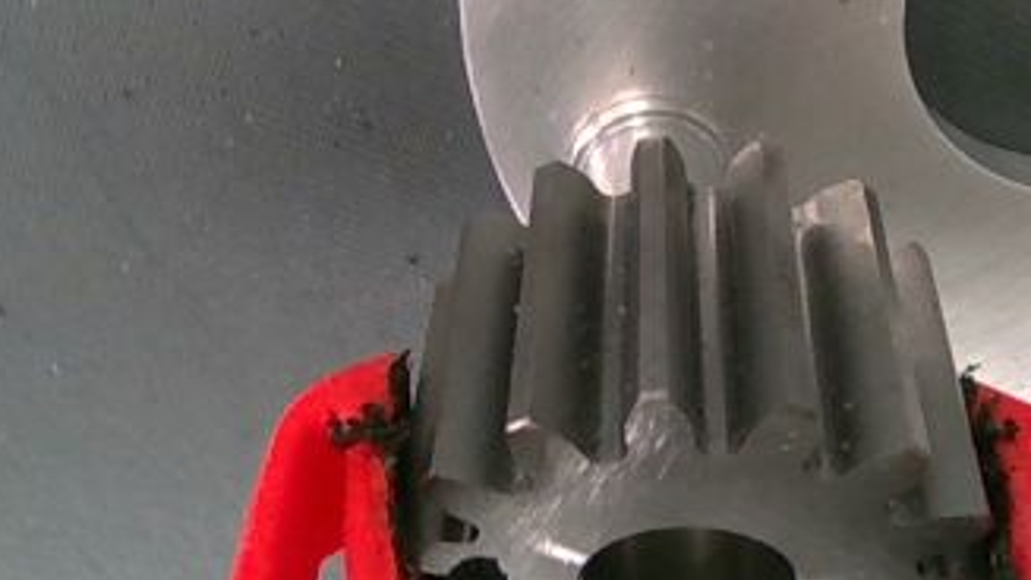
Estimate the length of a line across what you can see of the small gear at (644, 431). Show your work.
Physical size ≈ 3.7 cm
Opposite edges: (417, 431), (966, 431)
Apparent size = 966 − 417 = 549 px
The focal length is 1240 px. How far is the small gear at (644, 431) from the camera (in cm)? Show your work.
Depth = focal length × physical size / apparent size = 1240 × 3.7 / 549 = 8.4 cm
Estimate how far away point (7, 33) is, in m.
0.133
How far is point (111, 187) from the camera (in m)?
0.144
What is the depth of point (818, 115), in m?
0.134
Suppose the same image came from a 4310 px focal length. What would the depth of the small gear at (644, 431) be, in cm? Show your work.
Depth = focal length × physical size / apparent size = 4310 × 3.7 / 549 = 29.0 cm
